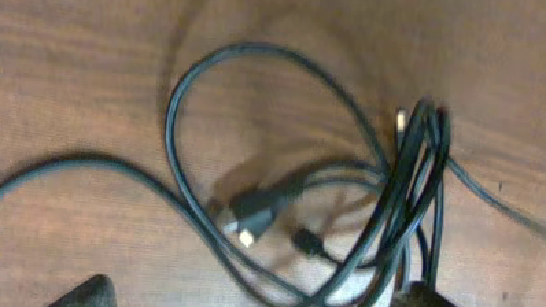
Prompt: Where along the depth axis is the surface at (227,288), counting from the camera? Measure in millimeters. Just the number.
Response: 277

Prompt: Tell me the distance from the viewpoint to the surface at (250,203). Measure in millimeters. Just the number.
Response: 276

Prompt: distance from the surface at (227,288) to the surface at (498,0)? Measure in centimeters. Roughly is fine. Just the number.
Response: 30

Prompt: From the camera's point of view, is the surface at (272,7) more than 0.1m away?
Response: Yes.

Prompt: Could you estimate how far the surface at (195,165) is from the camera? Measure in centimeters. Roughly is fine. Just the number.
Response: 26

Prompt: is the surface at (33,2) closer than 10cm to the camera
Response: No.

